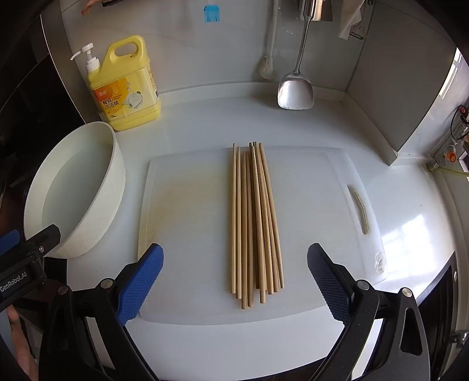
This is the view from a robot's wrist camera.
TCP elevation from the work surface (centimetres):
11.1
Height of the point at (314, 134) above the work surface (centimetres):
0.0
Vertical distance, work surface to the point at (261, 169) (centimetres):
1.9
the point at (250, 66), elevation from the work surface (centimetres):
8.2
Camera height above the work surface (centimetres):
24.2
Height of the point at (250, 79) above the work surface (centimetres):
4.4
